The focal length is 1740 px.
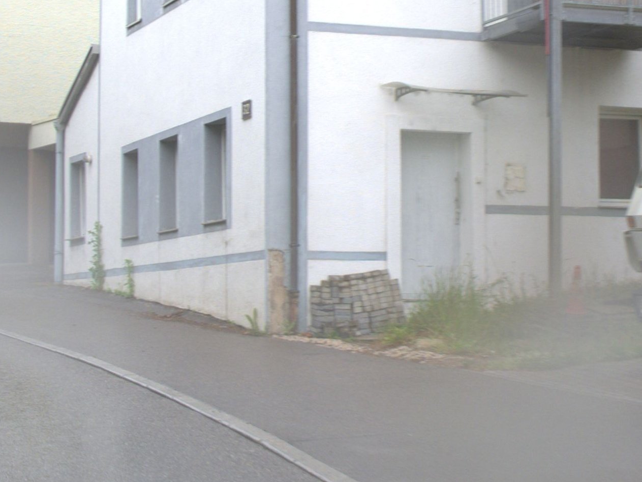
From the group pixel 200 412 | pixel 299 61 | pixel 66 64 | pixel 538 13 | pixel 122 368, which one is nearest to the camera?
pixel 200 412

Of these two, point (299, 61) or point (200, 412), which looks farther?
point (299, 61)

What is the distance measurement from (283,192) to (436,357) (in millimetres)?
3601

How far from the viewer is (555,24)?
61.0ft

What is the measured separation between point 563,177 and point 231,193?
463cm

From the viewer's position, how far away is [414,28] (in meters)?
19.8

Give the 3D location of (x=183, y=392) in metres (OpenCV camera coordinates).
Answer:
(-1.15, 1.26, 14.56)

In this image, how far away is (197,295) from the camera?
71.8ft

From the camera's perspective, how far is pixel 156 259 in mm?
23769

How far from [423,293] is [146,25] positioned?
702cm

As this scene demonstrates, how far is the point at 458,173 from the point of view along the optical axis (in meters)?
20.2

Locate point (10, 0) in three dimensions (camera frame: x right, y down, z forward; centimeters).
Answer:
(-621, -476, 3463)

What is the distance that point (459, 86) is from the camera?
20.0m

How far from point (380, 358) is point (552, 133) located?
4235 millimetres

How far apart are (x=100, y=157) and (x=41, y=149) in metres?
11.9

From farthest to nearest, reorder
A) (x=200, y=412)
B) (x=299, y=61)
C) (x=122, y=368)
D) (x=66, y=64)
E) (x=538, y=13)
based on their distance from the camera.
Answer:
1. (x=66, y=64)
2. (x=538, y=13)
3. (x=299, y=61)
4. (x=122, y=368)
5. (x=200, y=412)

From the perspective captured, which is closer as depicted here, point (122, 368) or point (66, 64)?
point (122, 368)

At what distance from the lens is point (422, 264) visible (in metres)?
20.0

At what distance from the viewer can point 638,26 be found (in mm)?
18993

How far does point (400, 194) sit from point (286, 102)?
5.46 feet

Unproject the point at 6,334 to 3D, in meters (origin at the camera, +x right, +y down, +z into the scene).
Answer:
(-3.74, 1.10, 20.64)

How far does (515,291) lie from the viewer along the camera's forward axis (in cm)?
2013
